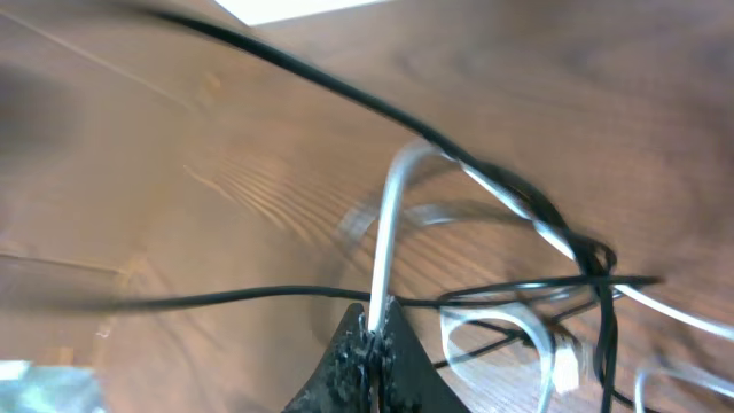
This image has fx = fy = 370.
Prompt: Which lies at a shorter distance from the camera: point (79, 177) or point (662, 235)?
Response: Going with point (662, 235).

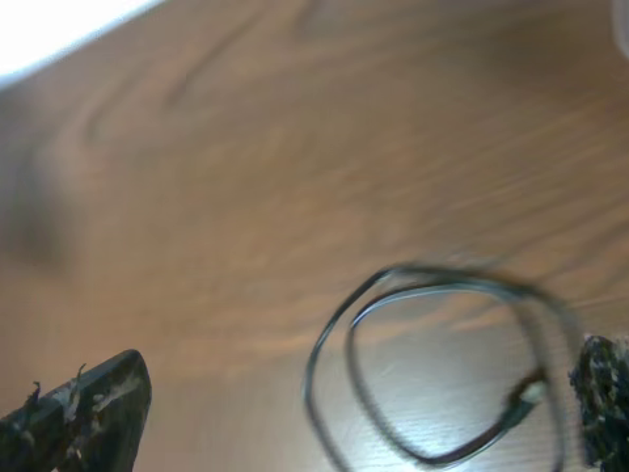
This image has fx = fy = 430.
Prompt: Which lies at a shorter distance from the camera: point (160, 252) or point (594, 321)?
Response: Going with point (594, 321).

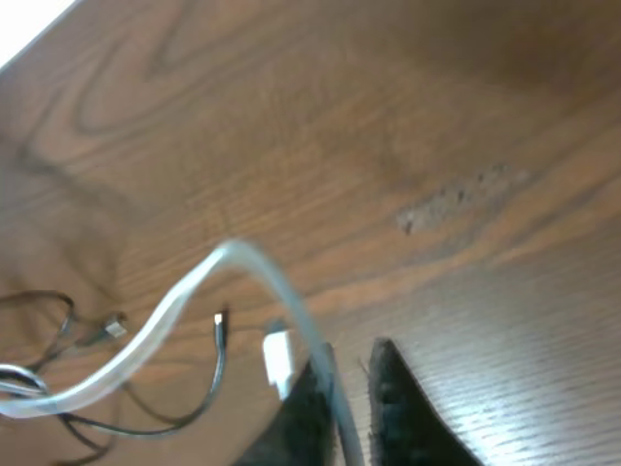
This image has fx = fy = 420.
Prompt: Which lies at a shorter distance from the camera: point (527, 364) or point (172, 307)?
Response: Going with point (527, 364).

